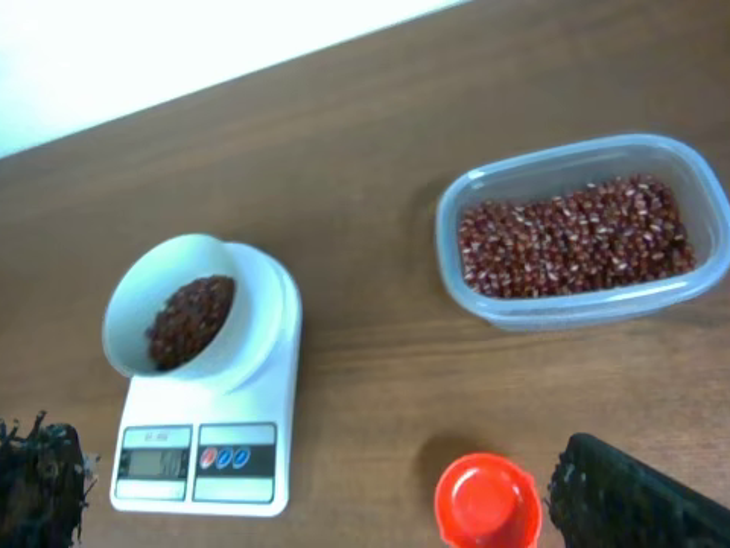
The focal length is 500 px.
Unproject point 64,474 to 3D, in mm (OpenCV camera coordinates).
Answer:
(-54, 36, 84)

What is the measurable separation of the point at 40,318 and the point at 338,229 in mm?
357

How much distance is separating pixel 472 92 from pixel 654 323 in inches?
10.82

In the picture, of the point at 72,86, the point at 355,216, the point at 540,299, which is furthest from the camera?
the point at 72,86

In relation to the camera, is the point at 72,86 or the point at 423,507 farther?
the point at 72,86

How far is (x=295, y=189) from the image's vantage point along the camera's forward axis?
501 millimetres

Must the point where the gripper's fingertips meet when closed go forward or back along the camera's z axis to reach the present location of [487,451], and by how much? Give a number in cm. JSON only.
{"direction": "forward", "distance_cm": 23.7}

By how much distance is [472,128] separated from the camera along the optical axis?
0.47 m

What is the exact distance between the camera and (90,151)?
65.8 centimetres

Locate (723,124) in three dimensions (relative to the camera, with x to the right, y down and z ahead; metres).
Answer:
(0.273, -0.115, 0.398)

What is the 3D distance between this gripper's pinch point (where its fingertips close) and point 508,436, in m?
0.27

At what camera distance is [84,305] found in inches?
20.22

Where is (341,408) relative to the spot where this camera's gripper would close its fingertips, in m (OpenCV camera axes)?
(-0.011, 0.067, 0.280)

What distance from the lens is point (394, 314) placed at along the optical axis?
40.0cm

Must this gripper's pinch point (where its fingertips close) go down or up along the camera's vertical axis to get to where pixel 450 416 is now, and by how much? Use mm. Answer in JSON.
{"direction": "down", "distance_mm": 64}

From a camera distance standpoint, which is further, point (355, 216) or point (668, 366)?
point (355, 216)

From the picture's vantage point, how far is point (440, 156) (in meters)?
0.47

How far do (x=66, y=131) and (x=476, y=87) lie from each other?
1.942ft

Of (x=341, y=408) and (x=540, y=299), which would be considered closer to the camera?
(x=540, y=299)

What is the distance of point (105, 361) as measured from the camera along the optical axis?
466mm

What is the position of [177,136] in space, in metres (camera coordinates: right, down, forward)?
(-0.240, -0.176, 0.612)

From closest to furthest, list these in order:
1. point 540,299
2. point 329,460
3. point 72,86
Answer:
point 540,299
point 329,460
point 72,86

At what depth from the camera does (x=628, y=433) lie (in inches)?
12.37

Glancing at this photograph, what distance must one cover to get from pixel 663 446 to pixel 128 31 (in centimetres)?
66.6

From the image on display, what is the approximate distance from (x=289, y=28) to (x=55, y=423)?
0.50 meters

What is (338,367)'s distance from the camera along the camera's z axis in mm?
391

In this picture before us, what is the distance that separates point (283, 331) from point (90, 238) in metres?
0.33
